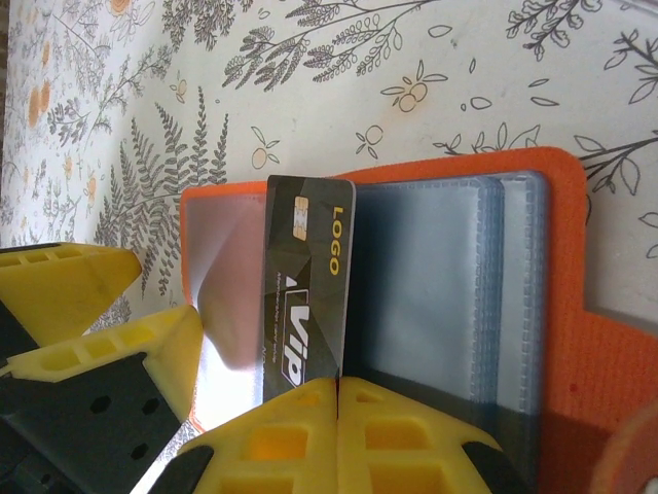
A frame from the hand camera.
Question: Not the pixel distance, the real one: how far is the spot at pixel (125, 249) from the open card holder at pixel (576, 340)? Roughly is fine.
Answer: 8 inches.

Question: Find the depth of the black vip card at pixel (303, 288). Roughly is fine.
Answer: 4 inches.

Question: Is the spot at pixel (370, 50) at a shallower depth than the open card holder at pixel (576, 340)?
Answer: No.

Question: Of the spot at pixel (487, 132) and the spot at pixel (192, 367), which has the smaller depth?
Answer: The spot at pixel (487, 132).

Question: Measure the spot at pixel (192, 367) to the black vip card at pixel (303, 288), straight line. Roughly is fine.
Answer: 3 inches.

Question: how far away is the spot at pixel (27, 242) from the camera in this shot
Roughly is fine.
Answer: 15 inches.

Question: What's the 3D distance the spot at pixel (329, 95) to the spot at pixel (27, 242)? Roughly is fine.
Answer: 16 inches.

